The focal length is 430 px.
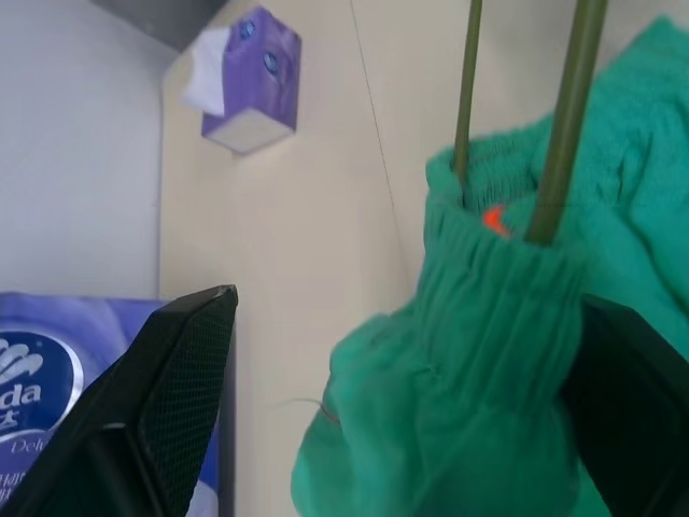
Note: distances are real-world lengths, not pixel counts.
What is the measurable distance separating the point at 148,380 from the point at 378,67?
0.378 meters

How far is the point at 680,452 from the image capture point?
59mm

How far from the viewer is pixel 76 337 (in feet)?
1.190

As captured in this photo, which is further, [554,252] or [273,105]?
[273,105]

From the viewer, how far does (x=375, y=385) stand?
86 mm

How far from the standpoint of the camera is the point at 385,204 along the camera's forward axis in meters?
0.347

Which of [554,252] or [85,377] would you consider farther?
[85,377]

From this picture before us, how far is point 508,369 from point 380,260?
0.267 metres

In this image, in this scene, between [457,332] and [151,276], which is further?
[151,276]

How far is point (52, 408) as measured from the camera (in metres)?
0.340

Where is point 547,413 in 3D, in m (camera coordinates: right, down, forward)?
(0.036, 0.027, 0.075)

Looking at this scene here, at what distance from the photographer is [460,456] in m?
0.073

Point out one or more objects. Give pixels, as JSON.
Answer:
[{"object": "small orange tag", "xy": [494, 220]}]

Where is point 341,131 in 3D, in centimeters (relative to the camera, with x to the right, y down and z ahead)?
(-0.2, -12.2, 39.9)

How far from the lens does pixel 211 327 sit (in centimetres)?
8.7

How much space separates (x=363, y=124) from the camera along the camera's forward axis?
381mm

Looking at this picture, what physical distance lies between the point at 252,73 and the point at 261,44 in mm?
33

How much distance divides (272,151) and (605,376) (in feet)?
1.434
